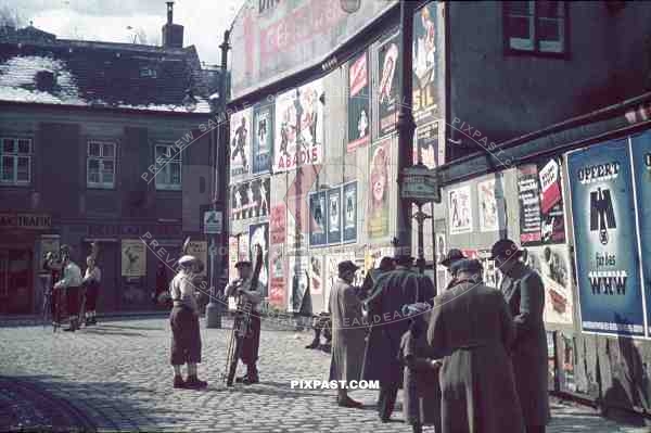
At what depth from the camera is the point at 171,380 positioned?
1094 cm

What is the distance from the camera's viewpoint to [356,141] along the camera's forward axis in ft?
54.5

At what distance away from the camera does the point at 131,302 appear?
30703mm

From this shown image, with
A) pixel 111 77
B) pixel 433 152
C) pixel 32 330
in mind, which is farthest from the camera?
pixel 111 77

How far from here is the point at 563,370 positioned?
873 cm

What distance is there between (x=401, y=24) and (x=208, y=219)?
1057cm

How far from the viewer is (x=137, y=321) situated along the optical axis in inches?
926

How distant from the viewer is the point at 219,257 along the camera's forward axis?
2133 cm

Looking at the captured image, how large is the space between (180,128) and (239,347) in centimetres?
2361

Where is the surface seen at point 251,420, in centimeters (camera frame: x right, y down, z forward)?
(-73, 201, 790)

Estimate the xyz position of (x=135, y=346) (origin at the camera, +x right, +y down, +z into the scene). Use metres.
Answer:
(-3.66, 2.50, 15.42)

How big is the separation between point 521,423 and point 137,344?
11.7 meters

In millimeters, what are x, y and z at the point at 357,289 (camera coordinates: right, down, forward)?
(480, 1091, 12047)

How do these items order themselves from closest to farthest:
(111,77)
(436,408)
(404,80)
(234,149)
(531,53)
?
1. (531,53)
2. (436,408)
3. (404,80)
4. (234,149)
5. (111,77)

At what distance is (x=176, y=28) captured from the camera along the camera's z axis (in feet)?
125

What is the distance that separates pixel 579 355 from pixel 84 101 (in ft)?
87.6

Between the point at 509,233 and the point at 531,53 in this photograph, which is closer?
the point at 531,53

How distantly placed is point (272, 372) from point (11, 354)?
5224 millimetres

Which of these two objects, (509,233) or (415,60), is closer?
(509,233)

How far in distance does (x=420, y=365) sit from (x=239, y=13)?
17.1m

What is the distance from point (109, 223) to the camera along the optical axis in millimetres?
31188

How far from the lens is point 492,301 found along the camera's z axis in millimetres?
5387

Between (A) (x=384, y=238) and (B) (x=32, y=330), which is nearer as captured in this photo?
(A) (x=384, y=238)
